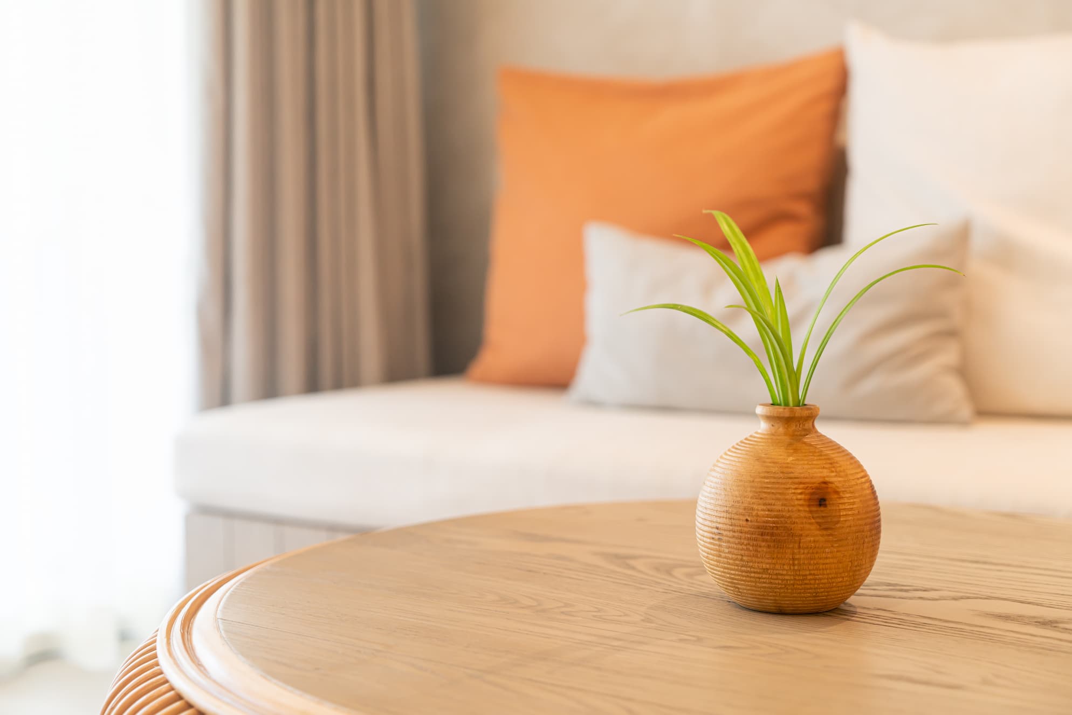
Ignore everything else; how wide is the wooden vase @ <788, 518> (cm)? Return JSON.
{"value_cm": 12.1}
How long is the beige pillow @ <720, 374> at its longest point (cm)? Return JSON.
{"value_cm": 42.5}
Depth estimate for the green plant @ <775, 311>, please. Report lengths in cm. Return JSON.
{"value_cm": 104.3}
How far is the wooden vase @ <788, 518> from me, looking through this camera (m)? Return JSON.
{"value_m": 1.023}
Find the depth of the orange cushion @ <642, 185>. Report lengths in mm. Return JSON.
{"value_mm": 2062}
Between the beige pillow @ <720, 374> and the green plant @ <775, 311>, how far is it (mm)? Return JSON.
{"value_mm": 751}
